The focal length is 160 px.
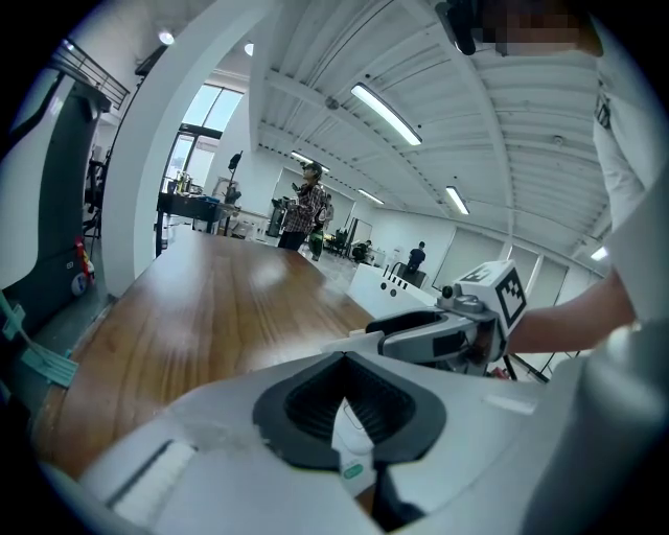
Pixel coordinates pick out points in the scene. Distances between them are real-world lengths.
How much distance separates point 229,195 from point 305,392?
2900mm

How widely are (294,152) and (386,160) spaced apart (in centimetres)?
235.2

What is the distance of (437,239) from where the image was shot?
4.140 metres

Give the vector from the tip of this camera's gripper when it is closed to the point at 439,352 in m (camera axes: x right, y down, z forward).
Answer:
(0.086, 0.024, 0.014)

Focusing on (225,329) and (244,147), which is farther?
(244,147)

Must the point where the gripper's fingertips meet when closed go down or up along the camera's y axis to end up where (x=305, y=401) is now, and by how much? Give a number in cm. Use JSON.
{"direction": "down", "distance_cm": 1.9}

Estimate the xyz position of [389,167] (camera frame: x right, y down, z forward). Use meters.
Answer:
(1.196, -2.437, 3.261)

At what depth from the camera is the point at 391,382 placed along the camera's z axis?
0.237ft

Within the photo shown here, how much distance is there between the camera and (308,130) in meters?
2.769

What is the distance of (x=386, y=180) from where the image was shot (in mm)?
3962

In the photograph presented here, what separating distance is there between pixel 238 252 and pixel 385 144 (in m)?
3.047

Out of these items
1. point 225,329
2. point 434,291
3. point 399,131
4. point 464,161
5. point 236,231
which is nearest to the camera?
point 225,329

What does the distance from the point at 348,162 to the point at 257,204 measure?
10.504 ft

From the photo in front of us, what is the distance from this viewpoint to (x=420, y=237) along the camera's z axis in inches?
174.54

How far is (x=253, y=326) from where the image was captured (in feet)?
0.847

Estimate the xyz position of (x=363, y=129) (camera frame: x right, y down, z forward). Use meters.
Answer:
(0.401, -2.323, 2.063)

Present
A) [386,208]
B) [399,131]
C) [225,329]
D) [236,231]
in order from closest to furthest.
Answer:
[225,329] < [399,131] < [236,231] < [386,208]

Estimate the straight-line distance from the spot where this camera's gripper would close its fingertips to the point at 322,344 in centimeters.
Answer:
19.9

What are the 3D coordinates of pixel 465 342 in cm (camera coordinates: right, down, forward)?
(13.0, 7.3, 12.8)

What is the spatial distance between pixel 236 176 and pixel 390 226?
5.291 metres

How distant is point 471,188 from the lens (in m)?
2.439

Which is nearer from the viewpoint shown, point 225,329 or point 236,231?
point 225,329

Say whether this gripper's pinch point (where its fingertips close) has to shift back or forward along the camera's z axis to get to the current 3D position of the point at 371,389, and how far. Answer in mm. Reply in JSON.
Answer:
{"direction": "back", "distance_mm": 32}

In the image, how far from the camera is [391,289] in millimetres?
2110

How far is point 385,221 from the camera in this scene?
4.937 m

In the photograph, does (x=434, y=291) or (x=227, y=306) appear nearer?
(x=227, y=306)

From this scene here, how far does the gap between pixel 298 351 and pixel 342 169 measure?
486.4cm
